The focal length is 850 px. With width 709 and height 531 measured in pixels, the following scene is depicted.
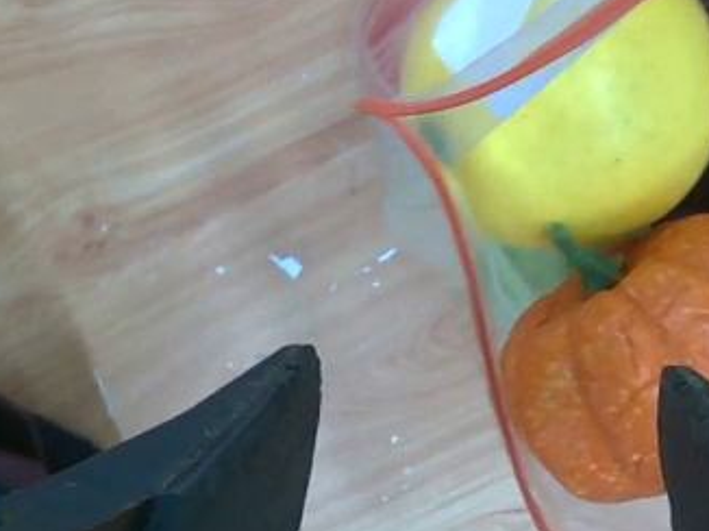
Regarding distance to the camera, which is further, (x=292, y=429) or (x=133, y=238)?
(x=133, y=238)

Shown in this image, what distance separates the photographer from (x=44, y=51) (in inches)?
14.85

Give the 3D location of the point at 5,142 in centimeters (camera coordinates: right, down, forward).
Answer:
(-14.3, -5.1, 37.9)

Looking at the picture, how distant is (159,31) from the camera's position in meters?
0.373

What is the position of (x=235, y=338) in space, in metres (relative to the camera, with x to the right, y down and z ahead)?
(-0.049, 0.031, 0.371)

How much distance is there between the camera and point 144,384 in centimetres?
37.5

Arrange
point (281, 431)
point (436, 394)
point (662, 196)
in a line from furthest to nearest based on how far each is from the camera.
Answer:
point (436, 394), point (662, 196), point (281, 431)

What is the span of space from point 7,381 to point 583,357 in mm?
280

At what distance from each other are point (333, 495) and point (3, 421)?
0.131m

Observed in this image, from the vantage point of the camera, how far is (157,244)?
1.227 feet

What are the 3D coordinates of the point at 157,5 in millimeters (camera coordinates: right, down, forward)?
(-81, -109, 373)

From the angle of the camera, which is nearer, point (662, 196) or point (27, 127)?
point (662, 196)

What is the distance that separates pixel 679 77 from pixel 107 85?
0.258m

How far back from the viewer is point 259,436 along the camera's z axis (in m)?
0.118

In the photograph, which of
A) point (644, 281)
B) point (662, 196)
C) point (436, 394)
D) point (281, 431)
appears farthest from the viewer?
point (436, 394)

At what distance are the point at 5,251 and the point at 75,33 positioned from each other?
9.5 centimetres

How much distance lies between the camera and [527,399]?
193mm

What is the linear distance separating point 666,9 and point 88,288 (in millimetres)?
270

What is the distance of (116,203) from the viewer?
375 mm

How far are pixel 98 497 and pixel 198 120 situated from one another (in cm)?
29.8

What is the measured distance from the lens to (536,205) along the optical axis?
0.652 ft

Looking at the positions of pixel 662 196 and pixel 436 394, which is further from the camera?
pixel 436 394

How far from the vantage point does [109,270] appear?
37.6cm
